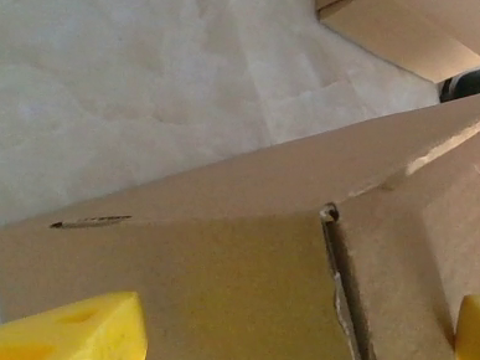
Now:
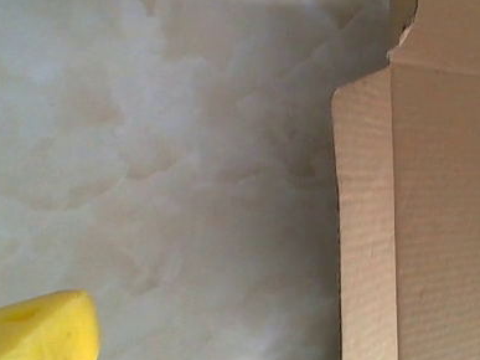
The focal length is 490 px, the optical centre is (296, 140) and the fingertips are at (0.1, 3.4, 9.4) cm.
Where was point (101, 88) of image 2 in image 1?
[154, 46]
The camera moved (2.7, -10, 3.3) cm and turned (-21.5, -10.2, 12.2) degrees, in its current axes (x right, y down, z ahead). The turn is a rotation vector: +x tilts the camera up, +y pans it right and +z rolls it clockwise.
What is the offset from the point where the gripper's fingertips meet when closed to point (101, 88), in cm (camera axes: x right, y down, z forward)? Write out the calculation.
Same point in image 1: (154, 46)
Lens distortion: small
With the camera's turn undone = (154, 46) rotated by (21.5, 10.2, -12.2) degrees = (193, -132)
Parallax in y = -132 - 88 = -220 px
Pixels from centre = -132 - 140 = -272 px
Depth = (focal length · move down - pixels from centre · move ahead) / parallax = (490 · (-10) - (-272) · 3.3) / (-220) = (-4900 - (-897.6)) / (-220) = -4002.4 / (-220) = 18.2 cm
Right of the camera = (x - centre x) · depth / focal length = (101 - 296) · 18.2 / 490 = -7.2 cm
Down from the camera = (y - centre y) · depth / focal length = (88 - 140) · 18.2 / 490 = -1.9 cm
Offset = (right, down, depth) - fingertips = (-7.2, -1.9, 18.2) - (0.1, 3.4, 9.4) = (-7.3, -5.3, 8.8) cm
Between the fingers? no
